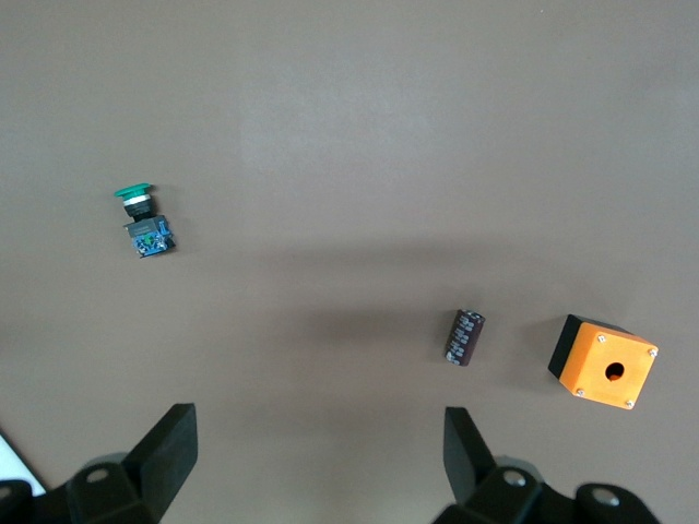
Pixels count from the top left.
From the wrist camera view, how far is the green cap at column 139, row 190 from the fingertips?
Roughly 39.9 centimetres
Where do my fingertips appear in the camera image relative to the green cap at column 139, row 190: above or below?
Below
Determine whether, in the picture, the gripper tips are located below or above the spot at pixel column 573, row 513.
Above
